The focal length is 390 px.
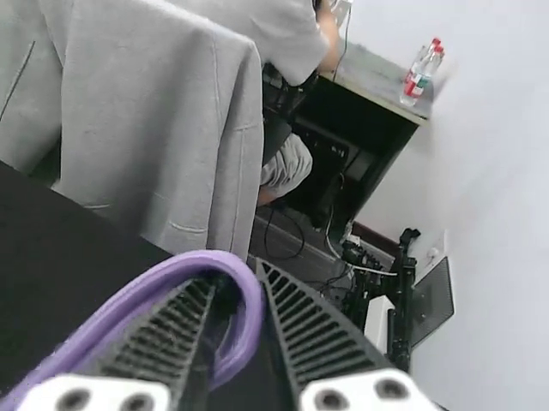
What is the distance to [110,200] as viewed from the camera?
27.91 inches

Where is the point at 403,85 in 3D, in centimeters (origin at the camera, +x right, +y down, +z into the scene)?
(51.9, -51.1, 163.8)

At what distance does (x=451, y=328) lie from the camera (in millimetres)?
1100

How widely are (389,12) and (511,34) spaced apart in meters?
0.497

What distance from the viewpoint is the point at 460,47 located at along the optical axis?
1525 mm

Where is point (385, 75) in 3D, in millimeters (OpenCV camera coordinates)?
(458, -568, 1691)

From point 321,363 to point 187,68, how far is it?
22.28 inches

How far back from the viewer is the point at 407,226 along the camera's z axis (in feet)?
5.953

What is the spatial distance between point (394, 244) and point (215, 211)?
135.0 centimetres

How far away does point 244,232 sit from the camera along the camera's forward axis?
0.762m

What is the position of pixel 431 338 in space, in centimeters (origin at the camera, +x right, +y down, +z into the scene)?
(45.9, 40.6, 118.3)

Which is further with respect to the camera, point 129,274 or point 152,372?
point 129,274

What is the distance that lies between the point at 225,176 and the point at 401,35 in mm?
1308

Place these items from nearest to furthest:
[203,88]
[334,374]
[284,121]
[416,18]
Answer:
[334,374] < [203,88] < [284,121] < [416,18]

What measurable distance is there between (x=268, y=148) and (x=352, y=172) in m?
0.880

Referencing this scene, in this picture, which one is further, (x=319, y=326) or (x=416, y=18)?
(x=416, y=18)

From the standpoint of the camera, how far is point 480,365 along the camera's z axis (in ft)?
2.945

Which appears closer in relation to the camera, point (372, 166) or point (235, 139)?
point (235, 139)

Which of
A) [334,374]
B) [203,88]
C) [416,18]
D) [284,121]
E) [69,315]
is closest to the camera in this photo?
[334,374]

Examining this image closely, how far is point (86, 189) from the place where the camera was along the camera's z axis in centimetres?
69.3

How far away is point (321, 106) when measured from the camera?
1.720m

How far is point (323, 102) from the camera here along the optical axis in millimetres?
1704

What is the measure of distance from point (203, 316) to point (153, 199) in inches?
25.62
